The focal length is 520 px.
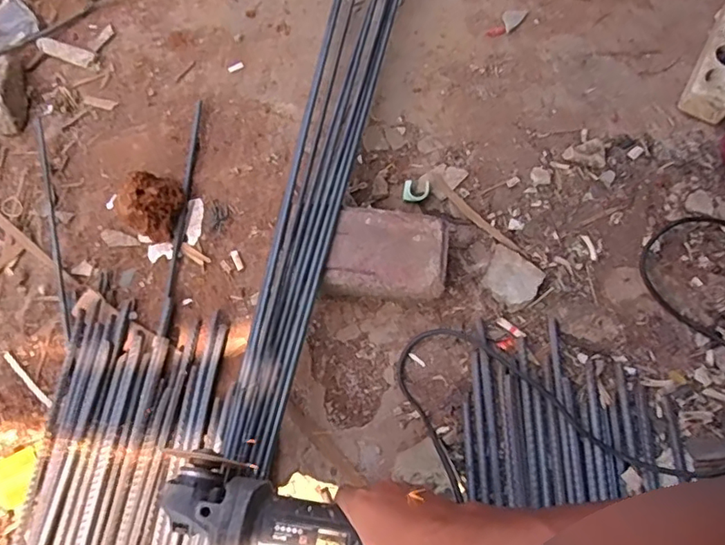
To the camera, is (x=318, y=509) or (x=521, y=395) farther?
(x=521, y=395)

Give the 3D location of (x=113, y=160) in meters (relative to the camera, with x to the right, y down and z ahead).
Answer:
(-0.342, -0.153, 0.724)

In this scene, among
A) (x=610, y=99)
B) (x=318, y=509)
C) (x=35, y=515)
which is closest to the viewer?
(x=318, y=509)

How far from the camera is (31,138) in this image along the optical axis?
74.6cm

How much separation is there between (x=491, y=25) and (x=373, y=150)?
25.6 cm

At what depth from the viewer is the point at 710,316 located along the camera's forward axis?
59.2 cm

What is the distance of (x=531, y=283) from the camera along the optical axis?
2.023 ft

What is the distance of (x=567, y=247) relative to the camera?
0.643 meters

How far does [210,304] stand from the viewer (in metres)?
0.653

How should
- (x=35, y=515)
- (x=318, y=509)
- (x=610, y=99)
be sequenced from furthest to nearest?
(x=610, y=99) > (x=35, y=515) > (x=318, y=509)

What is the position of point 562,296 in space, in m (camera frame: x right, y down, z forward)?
(0.238, 0.028, 0.622)

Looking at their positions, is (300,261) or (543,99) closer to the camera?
(300,261)

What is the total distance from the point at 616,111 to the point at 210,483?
656mm

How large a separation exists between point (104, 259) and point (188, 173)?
153 mm

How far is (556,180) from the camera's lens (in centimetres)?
66.7

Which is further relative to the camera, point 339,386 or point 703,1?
point 703,1

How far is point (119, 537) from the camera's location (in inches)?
21.49

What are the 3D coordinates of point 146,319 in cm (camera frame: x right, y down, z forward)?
(-26.6, 5.8, 65.0)

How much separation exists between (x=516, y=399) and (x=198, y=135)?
1.758 ft

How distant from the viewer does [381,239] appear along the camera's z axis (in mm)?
608

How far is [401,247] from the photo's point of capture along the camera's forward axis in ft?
1.974

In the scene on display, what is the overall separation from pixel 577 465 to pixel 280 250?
396 mm

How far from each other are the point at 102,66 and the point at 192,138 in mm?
198
